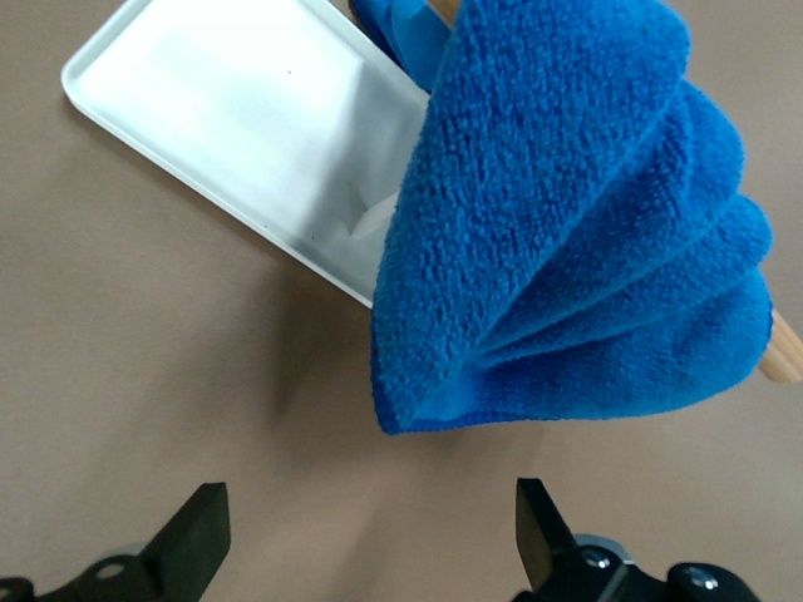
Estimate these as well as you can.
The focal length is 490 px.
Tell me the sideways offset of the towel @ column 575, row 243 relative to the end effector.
Right 0.05 meters
